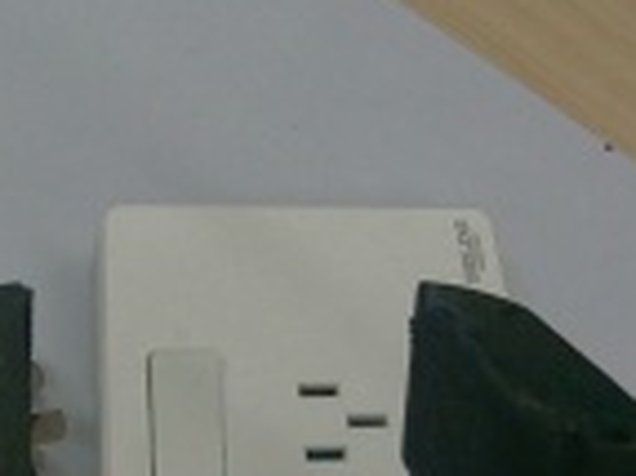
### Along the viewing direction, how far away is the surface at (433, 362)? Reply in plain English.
0.101 m from the camera.

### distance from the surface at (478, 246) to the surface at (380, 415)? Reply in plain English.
I get 0.046 m.

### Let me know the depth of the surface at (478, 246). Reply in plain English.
Close to 0.216 m.

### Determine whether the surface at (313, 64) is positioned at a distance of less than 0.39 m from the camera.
yes

